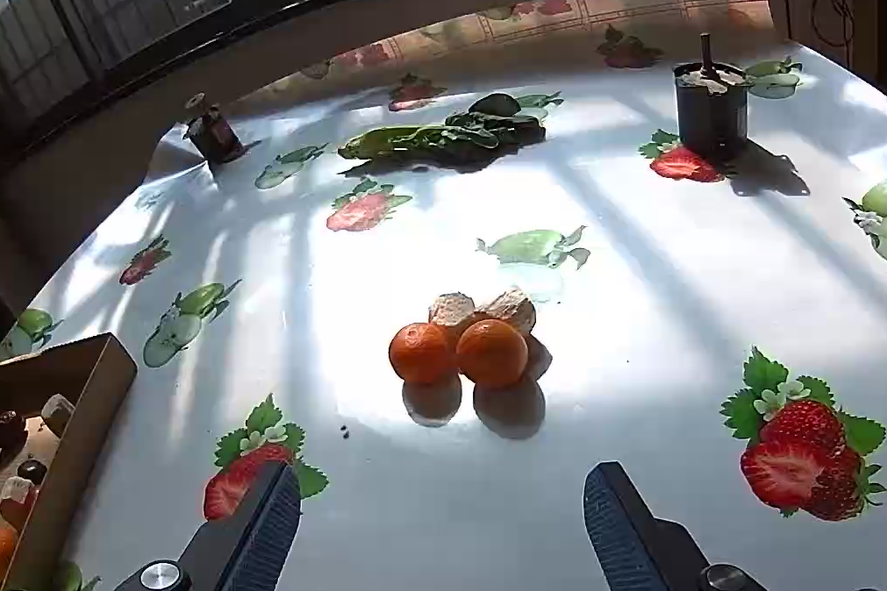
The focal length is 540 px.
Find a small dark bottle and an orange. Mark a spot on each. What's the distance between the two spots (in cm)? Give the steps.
Small dark bottle: at (712, 119), depth ~ 33.8 cm
Orange: at (493, 352), depth ~ 24.8 cm
Offset in the image plane ~ 24.1 cm
Depth offset = 33.8 - 24.8 = 9.0 cm
Straight-line distance = sqrt(offset in the image plane**2 + depth offset**2) = sqrt(24.1**2 + 9.0**2) = 25.7 cm
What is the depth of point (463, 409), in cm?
25.9
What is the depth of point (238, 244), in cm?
46.2
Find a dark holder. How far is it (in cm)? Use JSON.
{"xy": [211, 131], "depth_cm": 66.0}
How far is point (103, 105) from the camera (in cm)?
133.0
